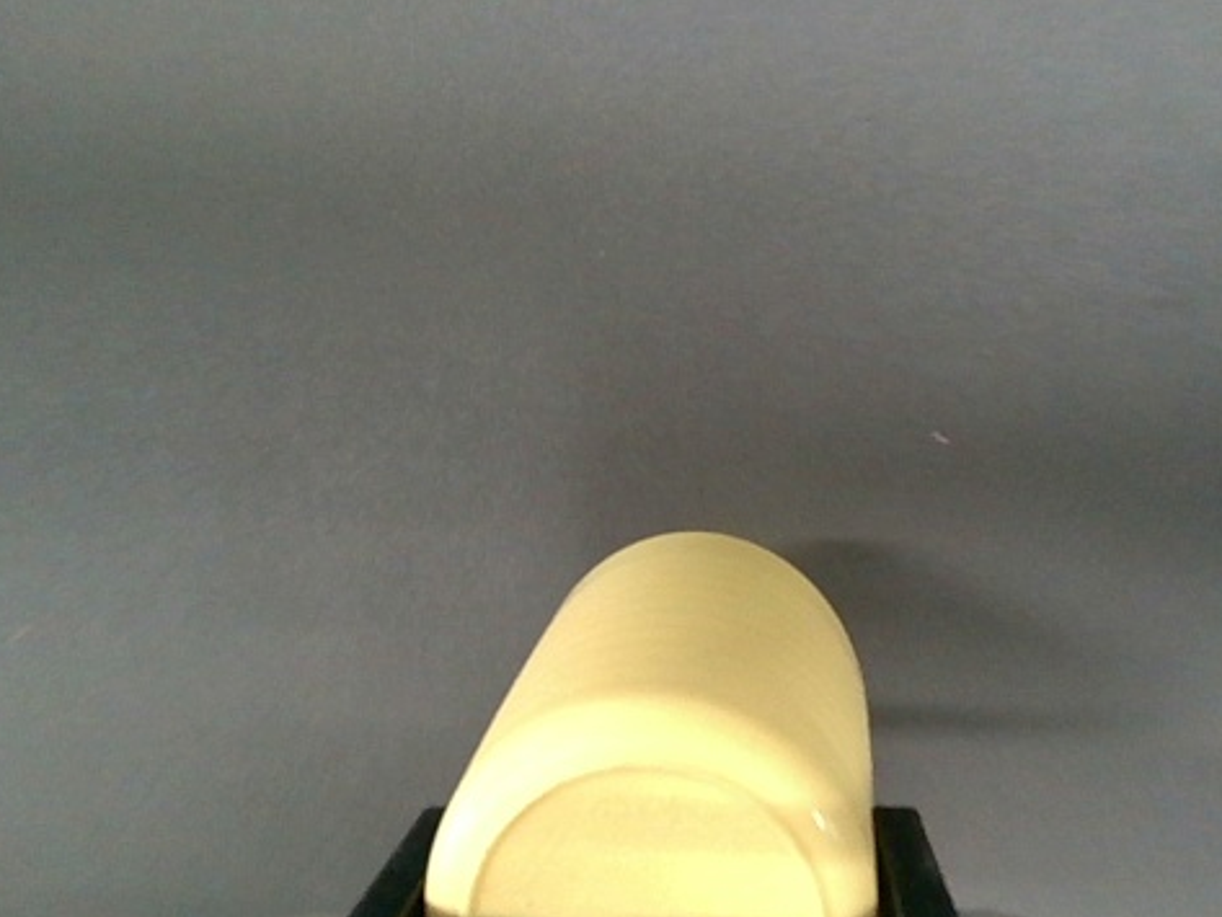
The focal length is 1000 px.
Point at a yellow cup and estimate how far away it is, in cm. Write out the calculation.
Pixel: (652, 861)
Edge pixels: (440, 831), (869, 831)
Span in the image = 869 - 440 = 429 px
Physical span ≈ 5.3 cm
Depth = focal length * physical span / span in the image = 1000 * 5.3 / 429 = 12.4 cm
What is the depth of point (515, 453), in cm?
24.6
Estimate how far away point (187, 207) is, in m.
0.246
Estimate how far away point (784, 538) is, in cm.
24.4
